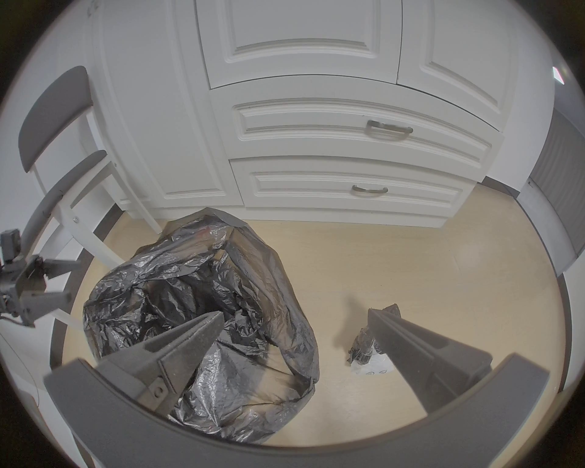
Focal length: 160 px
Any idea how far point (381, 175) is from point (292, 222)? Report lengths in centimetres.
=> 33.6 centimeters
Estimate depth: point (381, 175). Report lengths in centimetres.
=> 38.3 centimeters
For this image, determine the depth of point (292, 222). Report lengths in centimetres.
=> 58.5 centimeters
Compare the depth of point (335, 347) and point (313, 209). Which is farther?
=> point (313, 209)
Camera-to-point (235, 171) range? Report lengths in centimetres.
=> 42.3 centimeters
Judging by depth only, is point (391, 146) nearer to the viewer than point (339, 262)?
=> yes
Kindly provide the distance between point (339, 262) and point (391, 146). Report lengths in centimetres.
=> 35.0 centimeters
